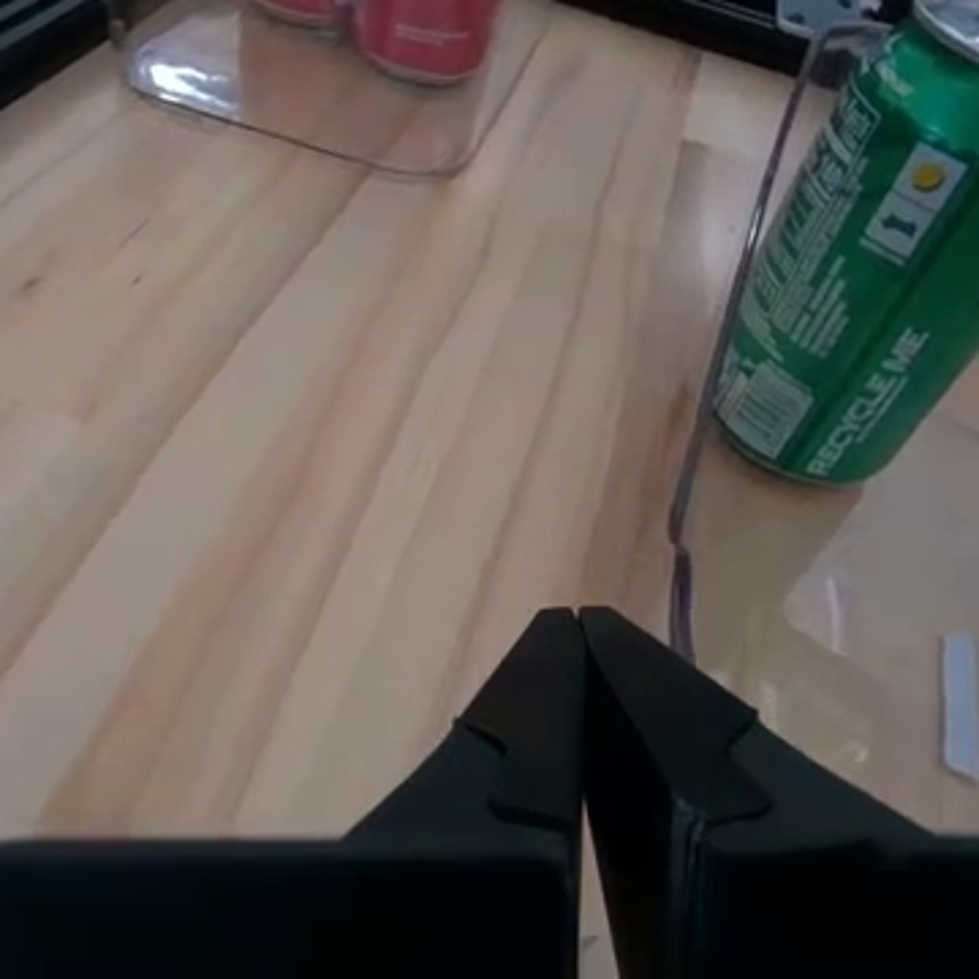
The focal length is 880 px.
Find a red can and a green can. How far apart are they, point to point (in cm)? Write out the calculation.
Red can: at (414, 44), depth ≈ 36.7 cm
Green can: at (964, 161), depth ≈ 19.5 cm
Offset across the image ≈ 17.8 cm
Depth offset = 36.7 - 19.5 = 17.2 cm
Total distance = √(offset across the image² + depth offset²) = √(17.8² + 17.2²) = 24.8 cm
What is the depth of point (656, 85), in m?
0.453
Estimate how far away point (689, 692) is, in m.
0.080
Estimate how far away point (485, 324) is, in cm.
30.2
